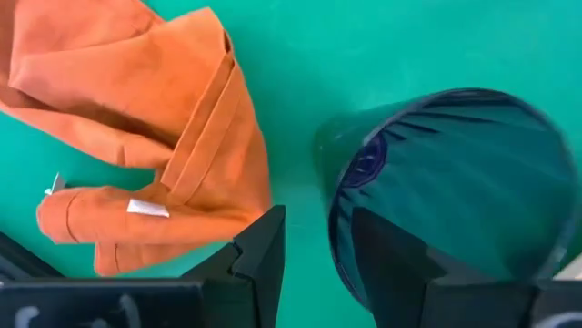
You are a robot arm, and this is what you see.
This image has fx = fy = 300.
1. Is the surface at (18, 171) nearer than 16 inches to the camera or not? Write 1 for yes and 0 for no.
1
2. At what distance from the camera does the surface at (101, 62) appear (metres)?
approximately 0.192 metres
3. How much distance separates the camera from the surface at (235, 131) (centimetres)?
approximately 18.8 centimetres
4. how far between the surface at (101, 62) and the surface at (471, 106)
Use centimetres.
approximately 21.6 centimetres
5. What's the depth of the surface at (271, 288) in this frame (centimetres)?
approximately 7.6 centimetres
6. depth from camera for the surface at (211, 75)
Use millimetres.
approximately 188 millimetres
